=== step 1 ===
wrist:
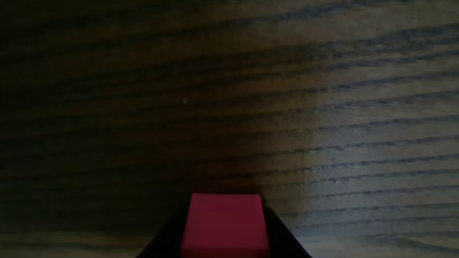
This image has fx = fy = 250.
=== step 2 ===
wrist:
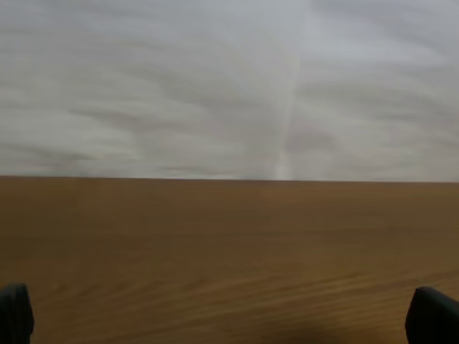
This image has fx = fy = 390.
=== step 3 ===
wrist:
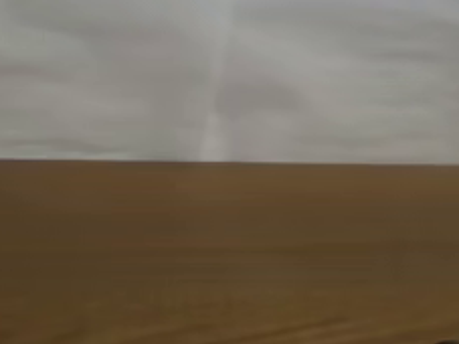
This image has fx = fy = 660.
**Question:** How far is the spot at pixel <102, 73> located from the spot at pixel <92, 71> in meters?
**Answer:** roughly 0.011 metres

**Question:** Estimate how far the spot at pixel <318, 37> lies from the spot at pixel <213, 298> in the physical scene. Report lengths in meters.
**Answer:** roughly 0.332 metres

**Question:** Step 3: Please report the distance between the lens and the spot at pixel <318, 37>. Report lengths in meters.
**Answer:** roughly 0.707 metres

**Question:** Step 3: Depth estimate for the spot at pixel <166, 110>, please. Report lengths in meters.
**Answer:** roughly 0.682 metres

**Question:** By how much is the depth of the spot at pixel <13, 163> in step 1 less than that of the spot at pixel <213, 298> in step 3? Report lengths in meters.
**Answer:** 0.406 metres

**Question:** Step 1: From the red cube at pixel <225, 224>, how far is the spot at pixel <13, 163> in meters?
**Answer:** roughly 0.080 metres

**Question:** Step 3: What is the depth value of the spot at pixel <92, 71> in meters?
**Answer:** roughly 0.634 metres

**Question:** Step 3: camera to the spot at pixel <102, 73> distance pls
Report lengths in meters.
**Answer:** roughly 0.639 metres

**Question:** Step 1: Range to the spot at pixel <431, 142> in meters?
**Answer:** roughly 0.091 metres

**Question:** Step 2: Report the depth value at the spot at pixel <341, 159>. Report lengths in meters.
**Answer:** roughly 0.732 metres

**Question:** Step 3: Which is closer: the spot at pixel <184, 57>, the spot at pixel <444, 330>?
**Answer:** the spot at pixel <444, 330>

